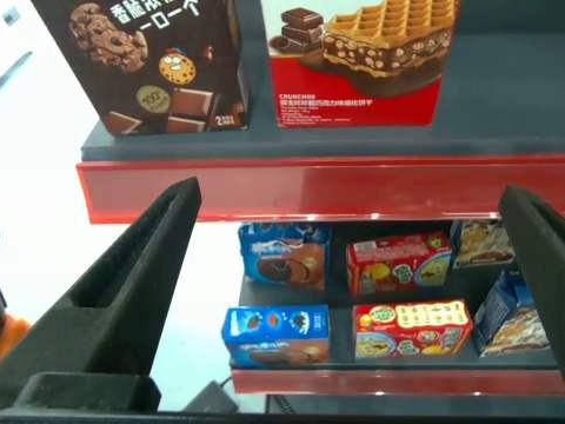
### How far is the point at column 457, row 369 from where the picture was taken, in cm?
The camera is 50.7 cm from the point at column 457, row 369.

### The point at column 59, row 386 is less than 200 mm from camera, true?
Yep

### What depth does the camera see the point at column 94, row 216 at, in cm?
Estimated at 27.7 cm.

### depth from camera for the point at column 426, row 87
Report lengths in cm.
About 22.2 cm from the camera.

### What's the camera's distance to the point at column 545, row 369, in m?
Its depth is about 0.493 m.

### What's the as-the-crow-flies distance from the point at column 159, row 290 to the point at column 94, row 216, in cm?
Estimated: 20.2 cm.

